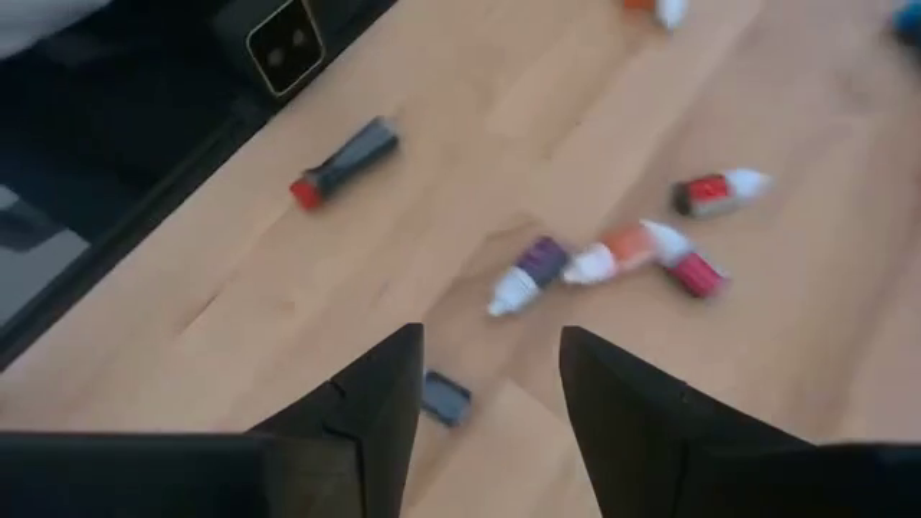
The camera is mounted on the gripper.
### I'd like the distance from the camera to the vials near (540, 266).
0.228 metres.

### Euclidean distance, fingertips → the red-capped dark tube near (343, 163)?
0.173 metres.

### Is the robot's tool lined up with the vials near (540, 266), allowing 0.017 metres of error?
No.

